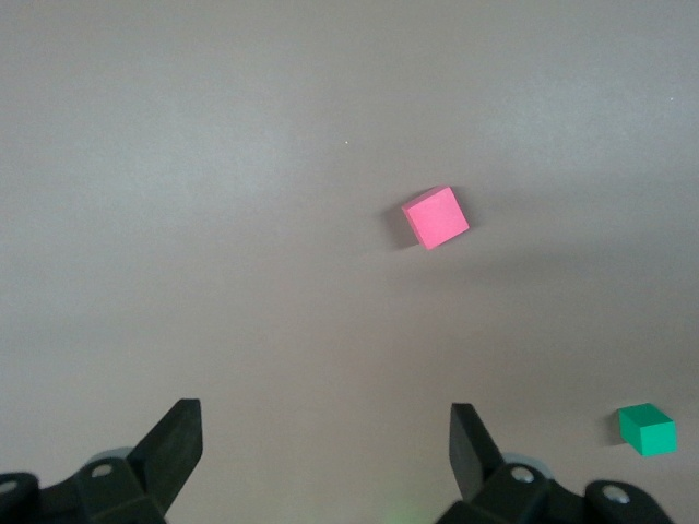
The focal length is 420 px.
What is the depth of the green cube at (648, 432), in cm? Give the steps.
True size ~ 7.1 cm
Endpoints: (643, 404), (652, 454)
Apparent size = sqrt((652 - 643)**2 + (454 - 404)**2) = 51 px
Depth = focal length * true size / apparent size = 420 * 7.1 / 51 = 58.5 cm
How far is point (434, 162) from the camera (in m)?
0.569
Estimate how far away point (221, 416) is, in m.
0.644
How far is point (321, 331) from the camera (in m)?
0.617
